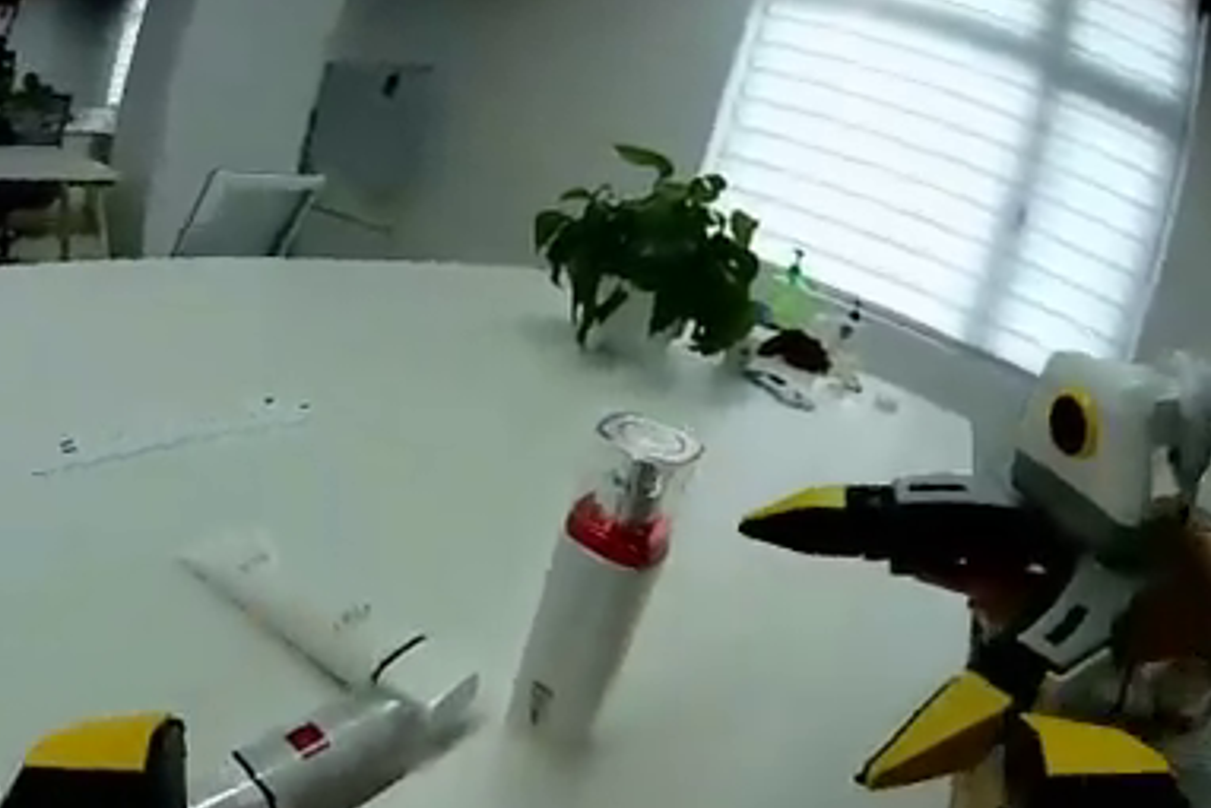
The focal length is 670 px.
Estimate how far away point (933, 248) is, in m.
2.181
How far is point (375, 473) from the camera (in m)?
0.509
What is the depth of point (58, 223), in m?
2.272
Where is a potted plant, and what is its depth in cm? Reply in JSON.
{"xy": [664, 258], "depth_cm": 95.2}
